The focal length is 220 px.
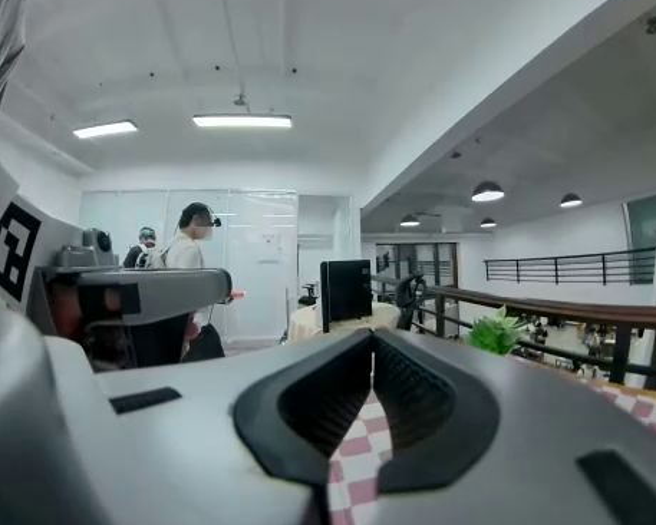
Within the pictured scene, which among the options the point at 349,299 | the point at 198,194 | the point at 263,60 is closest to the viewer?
the point at 349,299

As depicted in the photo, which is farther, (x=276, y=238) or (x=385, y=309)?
(x=276, y=238)

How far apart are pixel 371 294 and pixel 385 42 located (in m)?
2.85

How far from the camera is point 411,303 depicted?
100.4 cm

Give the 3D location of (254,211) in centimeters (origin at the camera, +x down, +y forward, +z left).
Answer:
(-79.5, 345.2, 120.5)

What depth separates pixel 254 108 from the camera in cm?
293.1

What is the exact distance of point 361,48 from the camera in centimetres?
183.9

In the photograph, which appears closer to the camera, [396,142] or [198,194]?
[396,142]

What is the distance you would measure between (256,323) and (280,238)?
140.1 centimetres

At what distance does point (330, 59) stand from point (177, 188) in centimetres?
308.5

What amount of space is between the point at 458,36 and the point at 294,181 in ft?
9.84

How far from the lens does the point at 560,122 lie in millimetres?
1855

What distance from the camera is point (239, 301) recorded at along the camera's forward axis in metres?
3.44

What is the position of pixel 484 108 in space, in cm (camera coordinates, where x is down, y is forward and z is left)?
(-92.7, 88.1, -92.6)

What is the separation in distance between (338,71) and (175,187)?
3.12 metres

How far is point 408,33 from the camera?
1.39m

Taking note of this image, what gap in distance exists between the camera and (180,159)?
3194mm

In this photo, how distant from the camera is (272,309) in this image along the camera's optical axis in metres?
3.54

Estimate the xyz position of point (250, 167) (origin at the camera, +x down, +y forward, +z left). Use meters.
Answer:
(-1.520, 3.344, 1.328)

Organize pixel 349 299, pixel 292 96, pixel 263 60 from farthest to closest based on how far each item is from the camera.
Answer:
pixel 292 96, pixel 263 60, pixel 349 299

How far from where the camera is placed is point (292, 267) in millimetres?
3581

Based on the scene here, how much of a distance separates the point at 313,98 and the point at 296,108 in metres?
0.36
